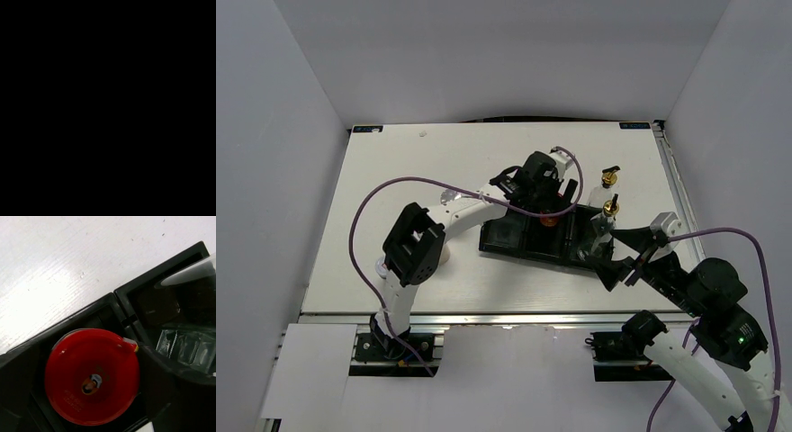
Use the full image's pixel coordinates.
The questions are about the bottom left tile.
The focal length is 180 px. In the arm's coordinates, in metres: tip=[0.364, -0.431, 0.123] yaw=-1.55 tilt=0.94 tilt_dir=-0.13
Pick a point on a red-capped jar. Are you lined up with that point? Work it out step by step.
Red-capped jar: at (92, 377)
Spot straight below the gripper: (85, 345)
Offset right in the picture ≈ 0.000 m
Offset up in the picture ≈ -0.018 m
Picture right, in the arm's axes = (cos(yaw), sin(yaw)) = (cos(-1.55), sin(-1.55)) = (0.021, -1.000)
Picture up, in the arm's axes = (-sin(yaw), cos(yaw)) = (1.000, 0.021)
Move = offset right × picture right + offset up × picture up = 0.000 × (0.021, -1.000) + (-0.018) × (1.000, 0.021) = (-0.018, 0.000) m
New position = tip + move = (0.364, -0.431) + (-0.018, 0.000) = (0.346, -0.431) m
Length of the move = √((-0.018)² + 0.000²) = 0.018 m
Lined up (within 0.02 m)? 0.018 < 0.02, so yes
